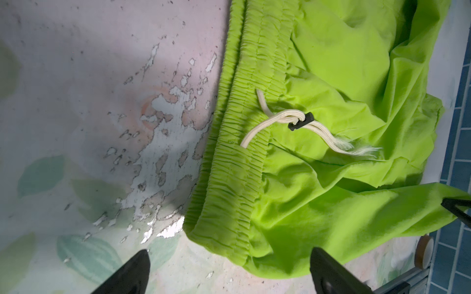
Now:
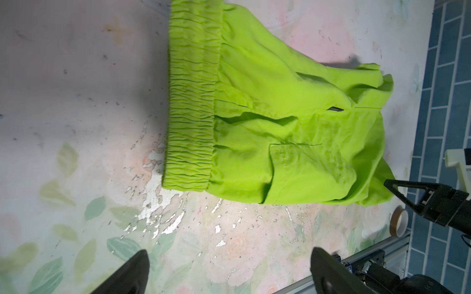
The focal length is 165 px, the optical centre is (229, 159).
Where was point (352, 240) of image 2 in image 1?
[382, 268]
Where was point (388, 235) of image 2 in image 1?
[412, 266]
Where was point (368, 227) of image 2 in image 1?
[397, 254]
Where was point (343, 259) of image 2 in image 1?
[371, 291]
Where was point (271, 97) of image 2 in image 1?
moved
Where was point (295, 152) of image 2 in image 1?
moved
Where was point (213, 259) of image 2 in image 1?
[227, 283]
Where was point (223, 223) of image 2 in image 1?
hidden
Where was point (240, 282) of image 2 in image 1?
out of view
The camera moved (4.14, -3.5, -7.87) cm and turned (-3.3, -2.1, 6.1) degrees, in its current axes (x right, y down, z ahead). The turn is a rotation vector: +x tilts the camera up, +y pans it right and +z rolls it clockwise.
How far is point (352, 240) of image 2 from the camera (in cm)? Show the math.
Match in image 1: (382, 268)
Lens distortion: small, but non-square pixels can throw off triangulation
Depth ≈ 43.7 cm
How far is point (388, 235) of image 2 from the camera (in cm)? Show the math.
Match in image 1: (412, 266)
Lens distortion: small, but non-square pixels can throw off triangulation
Depth ≈ 54.0 cm
